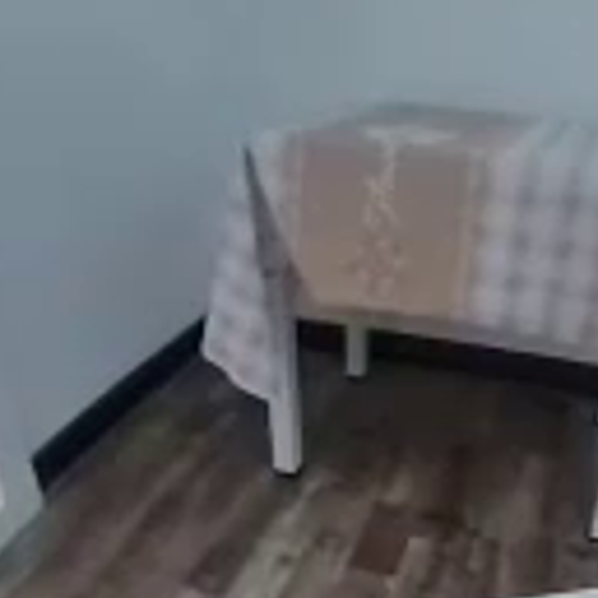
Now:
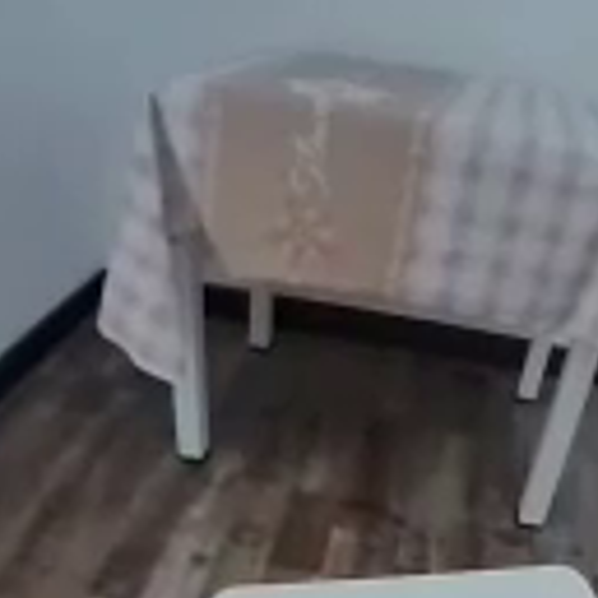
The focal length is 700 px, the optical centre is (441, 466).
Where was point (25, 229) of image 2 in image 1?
[143, 270]
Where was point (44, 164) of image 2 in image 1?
[160, 211]
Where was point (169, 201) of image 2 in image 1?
[261, 239]
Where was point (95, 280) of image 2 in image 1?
[202, 313]
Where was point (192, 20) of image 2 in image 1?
[289, 80]
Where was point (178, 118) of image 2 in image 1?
[267, 164]
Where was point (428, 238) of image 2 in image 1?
[489, 264]
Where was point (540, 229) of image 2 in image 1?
[591, 251]
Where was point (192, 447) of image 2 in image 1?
[286, 462]
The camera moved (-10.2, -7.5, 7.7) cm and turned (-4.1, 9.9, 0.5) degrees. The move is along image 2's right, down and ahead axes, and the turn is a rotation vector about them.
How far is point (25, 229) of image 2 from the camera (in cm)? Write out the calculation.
Match in image 1: (143, 270)
Lens distortion: too large to triangulate
Depth by eye ~ 141.1 cm
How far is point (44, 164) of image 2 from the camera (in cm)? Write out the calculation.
Match in image 1: (160, 211)
Lens distortion: too large to triangulate
Depth by eye ~ 140.7 cm
